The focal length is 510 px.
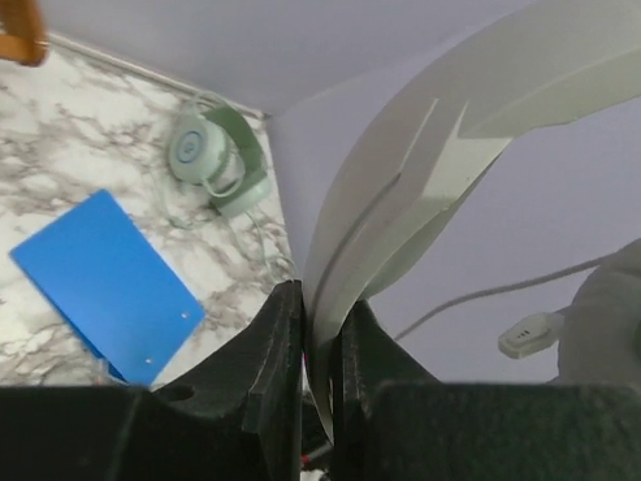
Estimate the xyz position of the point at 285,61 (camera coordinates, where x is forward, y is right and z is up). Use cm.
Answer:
(89.6, -6.1, 31.5)

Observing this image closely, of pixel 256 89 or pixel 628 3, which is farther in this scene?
pixel 256 89

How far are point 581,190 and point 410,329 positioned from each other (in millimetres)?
381

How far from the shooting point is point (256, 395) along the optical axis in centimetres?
6.9

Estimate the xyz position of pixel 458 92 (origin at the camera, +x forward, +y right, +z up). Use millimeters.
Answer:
(91, 25, 27)

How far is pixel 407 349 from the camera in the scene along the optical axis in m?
0.940

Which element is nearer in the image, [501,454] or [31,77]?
[501,454]

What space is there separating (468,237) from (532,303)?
0.507 ft

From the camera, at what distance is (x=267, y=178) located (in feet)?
2.763

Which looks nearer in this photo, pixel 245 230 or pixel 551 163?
pixel 551 163

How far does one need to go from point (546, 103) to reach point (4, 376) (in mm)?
602

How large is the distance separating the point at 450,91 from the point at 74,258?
2.055 feet

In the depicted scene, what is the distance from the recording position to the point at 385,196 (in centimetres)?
9.6

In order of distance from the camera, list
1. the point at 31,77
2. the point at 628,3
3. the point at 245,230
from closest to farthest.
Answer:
1. the point at 628,3
2. the point at 31,77
3. the point at 245,230

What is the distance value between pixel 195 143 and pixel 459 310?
1.722ft

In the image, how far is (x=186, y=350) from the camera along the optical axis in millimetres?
747

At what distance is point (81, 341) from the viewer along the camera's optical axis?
614 millimetres

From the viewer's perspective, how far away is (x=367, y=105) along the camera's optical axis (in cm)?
100.0

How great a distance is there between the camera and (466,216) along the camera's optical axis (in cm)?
89.5

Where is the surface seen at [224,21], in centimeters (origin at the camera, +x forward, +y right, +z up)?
(74.2, -14.0, 32.0)

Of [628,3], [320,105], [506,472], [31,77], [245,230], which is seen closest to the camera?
[506,472]

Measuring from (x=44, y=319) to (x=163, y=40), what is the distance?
1.408 ft

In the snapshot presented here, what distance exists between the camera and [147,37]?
29.30 inches
